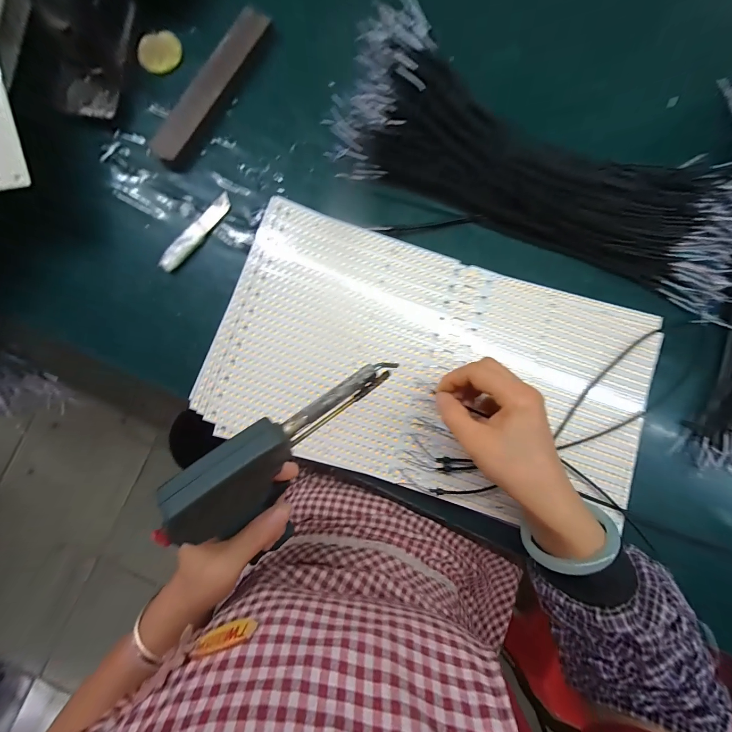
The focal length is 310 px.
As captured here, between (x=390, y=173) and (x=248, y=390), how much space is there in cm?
28.0

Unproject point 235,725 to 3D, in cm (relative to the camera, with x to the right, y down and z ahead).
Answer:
(-6.6, 18.0, 15.7)

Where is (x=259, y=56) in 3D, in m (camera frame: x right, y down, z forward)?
(-0.125, -0.362, 0.365)

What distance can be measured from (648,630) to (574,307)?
272 mm

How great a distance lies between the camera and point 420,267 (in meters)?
0.33

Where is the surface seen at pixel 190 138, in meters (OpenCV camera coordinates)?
(-0.198, -0.257, 0.353)

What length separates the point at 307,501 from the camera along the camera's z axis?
381mm

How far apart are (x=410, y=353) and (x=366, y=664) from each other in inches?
9.29

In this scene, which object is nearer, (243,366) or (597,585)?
(597,585)

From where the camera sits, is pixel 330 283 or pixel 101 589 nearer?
pixel 330 283

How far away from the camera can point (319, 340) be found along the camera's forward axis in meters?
0.32

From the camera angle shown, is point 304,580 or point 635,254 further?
point 635,254

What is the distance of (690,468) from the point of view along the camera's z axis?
34.9 centimetres

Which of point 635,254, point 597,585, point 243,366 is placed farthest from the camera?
point 635,254

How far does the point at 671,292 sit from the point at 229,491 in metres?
0.50

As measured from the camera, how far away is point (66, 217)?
0.39 meters

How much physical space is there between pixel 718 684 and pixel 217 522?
15.26 inches

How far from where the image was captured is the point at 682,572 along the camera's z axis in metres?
0.53

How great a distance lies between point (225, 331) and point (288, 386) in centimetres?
8.6

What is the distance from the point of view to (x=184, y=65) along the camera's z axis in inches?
14.41

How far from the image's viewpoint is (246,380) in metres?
0.32

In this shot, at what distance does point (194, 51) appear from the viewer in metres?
0.37

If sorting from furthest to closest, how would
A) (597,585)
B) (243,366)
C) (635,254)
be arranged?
1. (635,254)
2. (243,366)
3. (597,585)
